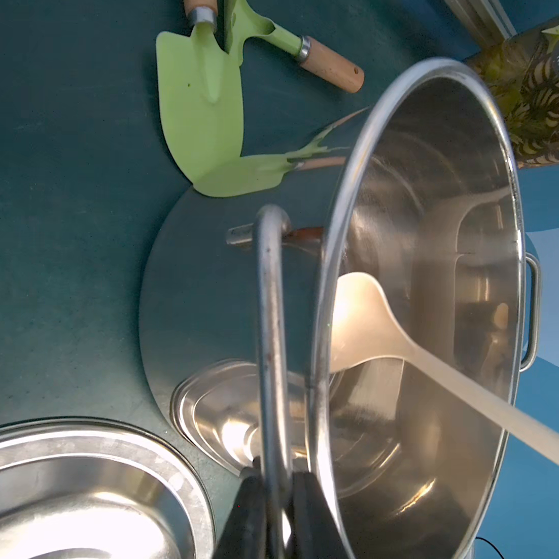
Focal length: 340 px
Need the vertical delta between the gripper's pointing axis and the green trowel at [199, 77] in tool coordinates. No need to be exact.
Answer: 9 cm up
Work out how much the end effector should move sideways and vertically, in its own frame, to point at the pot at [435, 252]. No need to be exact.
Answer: 13 cm to the right, 3 cm down
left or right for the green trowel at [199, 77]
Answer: left
